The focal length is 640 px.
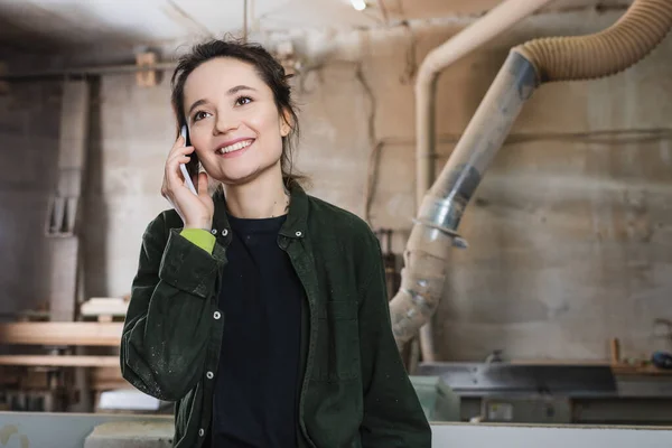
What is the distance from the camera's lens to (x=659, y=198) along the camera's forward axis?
2.14 meters

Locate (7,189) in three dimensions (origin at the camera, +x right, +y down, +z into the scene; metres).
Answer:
(-1.20, -0.12, 2.35)

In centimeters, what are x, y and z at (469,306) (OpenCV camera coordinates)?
(46, 28, 220)

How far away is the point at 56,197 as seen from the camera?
2.32 m

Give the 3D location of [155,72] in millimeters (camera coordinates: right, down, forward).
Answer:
(-650, -545, 2311)

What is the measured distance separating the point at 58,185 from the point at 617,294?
200 centimetres

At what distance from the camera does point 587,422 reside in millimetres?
2090

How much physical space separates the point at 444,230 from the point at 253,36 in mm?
926

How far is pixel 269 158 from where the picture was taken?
1.03 metres

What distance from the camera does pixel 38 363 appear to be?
2.26m

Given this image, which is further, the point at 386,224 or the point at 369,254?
the point at 386,224

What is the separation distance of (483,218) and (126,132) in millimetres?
1312

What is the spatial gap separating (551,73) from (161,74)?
4.45ft

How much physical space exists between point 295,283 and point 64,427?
121 cm

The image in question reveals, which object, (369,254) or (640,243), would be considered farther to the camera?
(640,243)

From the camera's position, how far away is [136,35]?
90.4 inches

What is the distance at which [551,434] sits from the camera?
1693mm

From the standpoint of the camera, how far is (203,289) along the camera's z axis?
89 centimetres

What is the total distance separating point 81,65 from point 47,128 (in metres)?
0.26

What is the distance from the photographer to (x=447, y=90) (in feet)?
7.30

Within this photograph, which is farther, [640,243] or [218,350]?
[640,243]
